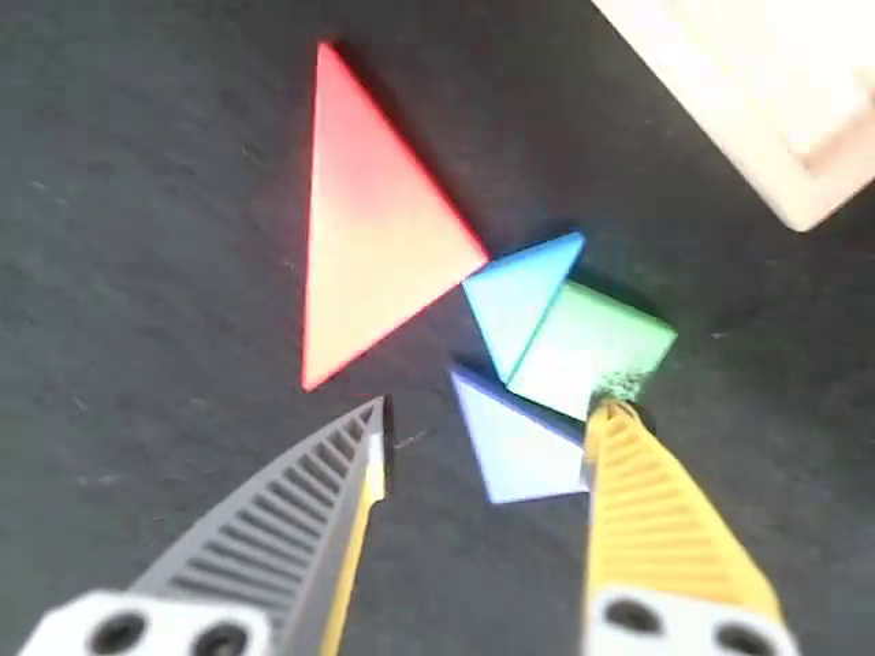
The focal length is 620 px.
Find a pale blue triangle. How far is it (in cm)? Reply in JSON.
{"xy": [512, 446], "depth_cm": 18.4}
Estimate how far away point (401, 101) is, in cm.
16.5
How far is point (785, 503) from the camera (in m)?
0.188
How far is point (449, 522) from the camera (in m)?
0.203
